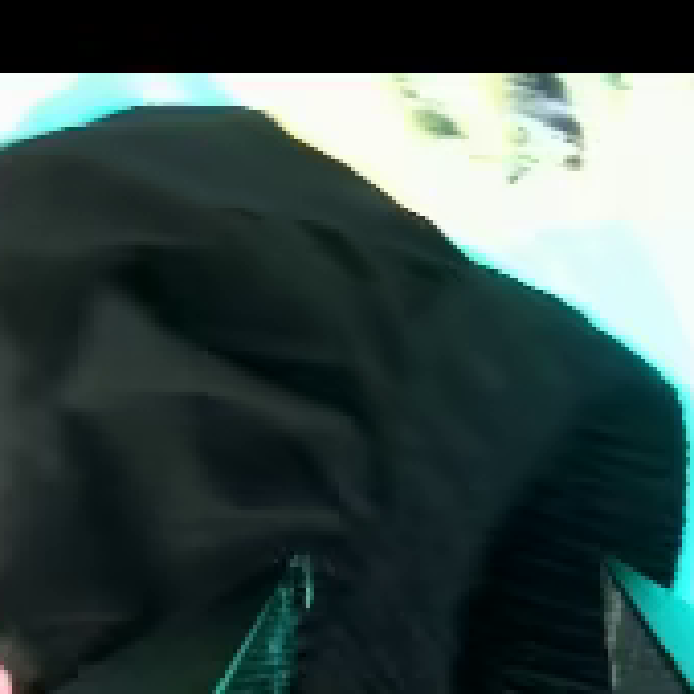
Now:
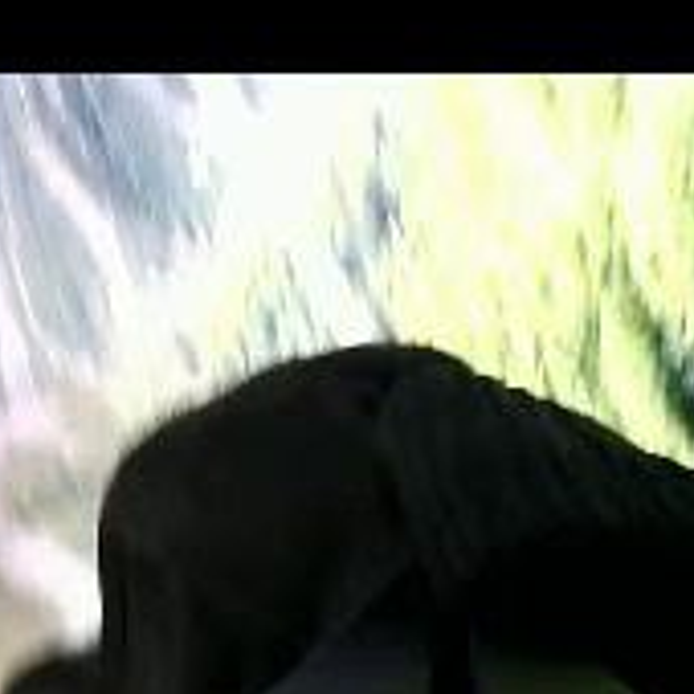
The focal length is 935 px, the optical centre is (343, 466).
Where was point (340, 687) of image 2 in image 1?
on the gripper
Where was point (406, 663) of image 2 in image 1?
on the gripper
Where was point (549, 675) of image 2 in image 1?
on the gripper
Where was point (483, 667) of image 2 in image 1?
on the gripper
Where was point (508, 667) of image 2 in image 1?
on the gripper
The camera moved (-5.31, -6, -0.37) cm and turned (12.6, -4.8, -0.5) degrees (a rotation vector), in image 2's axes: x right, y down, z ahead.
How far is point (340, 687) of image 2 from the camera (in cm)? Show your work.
Same point in image 1: it moves with the camera, so can't triangulate
Estimated depth: about 11.4 cm
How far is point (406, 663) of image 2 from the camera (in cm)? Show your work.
Same point in image 1: it moves with the camera, so can't triangulate
Estimated depth: about 12.1 cm
